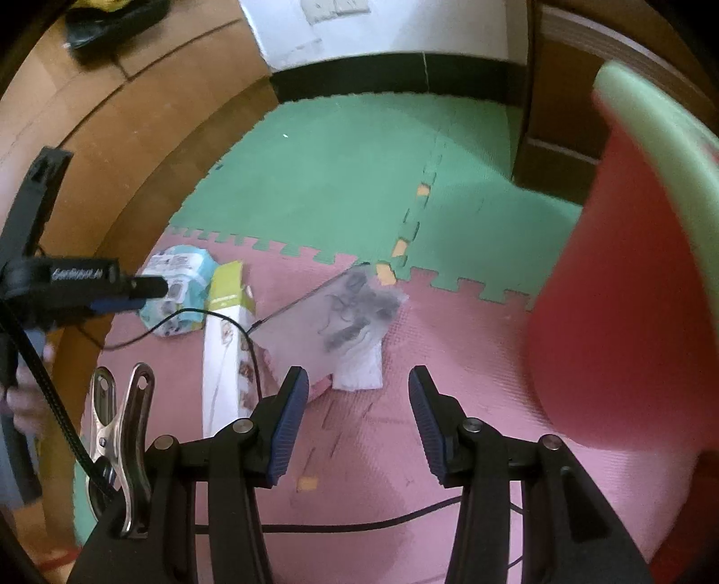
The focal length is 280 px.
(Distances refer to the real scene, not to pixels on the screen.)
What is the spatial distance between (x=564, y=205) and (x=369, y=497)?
1.523 ft

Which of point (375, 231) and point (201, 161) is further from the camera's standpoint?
point (201, 161)

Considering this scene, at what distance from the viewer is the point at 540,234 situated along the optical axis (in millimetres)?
309

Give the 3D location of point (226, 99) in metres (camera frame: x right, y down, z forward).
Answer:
(-0.352, -0.534, 0.517)

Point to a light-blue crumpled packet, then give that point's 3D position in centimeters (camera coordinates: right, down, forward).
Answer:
(179, 292), at (-25.4, -1.4, 32.9)

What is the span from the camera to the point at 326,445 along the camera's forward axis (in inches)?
10.08

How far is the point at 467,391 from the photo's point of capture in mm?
251

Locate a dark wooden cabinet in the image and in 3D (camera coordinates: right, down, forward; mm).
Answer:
(561, 112), at (243, -230, 207)

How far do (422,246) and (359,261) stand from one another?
0.082m

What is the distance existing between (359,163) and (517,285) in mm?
331

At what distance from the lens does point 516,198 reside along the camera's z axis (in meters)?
0.343

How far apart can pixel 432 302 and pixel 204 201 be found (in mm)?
530

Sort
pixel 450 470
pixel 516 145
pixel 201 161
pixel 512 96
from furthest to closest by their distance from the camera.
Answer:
pixel 201 161
pixel 512 96
pixel 516 145
pixel 450 470

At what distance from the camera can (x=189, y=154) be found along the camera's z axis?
0.507 meters

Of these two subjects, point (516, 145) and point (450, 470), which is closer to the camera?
point (450, 470)

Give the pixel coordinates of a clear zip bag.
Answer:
[341, 324]

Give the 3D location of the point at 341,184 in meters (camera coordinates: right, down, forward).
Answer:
(-0.032, -0.194, 0.426)

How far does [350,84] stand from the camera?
0.598 metres

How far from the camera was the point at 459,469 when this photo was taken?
0.063 metres

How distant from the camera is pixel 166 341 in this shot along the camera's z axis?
36.3cm
